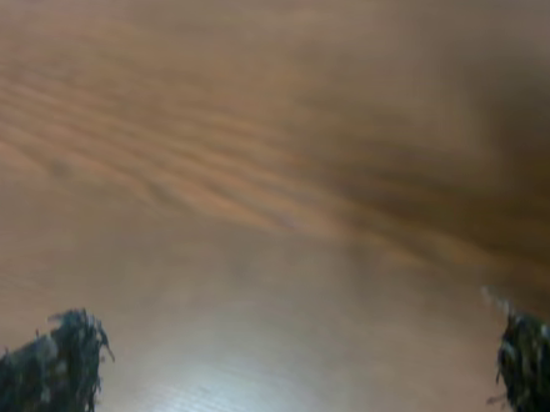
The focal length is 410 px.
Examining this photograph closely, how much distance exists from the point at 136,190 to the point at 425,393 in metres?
0.226

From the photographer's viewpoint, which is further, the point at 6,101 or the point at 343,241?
the point at 6,101

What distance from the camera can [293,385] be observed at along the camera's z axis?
0.790 ft

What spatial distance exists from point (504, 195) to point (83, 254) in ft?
0.921

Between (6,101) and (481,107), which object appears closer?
(481,107)

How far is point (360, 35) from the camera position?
29.3cm

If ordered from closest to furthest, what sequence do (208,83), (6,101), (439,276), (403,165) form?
(439,276) → (403,165) → (208,83) → (6,101)

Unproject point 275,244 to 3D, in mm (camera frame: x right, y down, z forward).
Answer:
(1, 25, 263)

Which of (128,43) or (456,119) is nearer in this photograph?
(456,119)

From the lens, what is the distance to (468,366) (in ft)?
0.750

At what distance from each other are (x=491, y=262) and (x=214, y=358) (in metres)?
0.180

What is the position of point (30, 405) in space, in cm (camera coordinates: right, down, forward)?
(-4.4, 3.6, 7.5)

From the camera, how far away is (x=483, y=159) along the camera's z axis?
25.7 cm

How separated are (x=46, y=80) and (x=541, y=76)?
36.3 centimetres

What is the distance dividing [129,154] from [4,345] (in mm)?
152

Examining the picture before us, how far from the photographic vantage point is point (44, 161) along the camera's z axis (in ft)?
0.999

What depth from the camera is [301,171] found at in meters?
0.273

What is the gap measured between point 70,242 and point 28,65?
6.11 inches

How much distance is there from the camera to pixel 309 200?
0.268 metres

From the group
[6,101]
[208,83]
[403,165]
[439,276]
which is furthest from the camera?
[6,101]

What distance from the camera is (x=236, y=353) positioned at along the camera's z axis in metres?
0.250

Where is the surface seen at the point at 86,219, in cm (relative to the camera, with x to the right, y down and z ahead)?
(-13.1, 0.9, 28.8)

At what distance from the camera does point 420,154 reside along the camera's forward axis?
0.264m
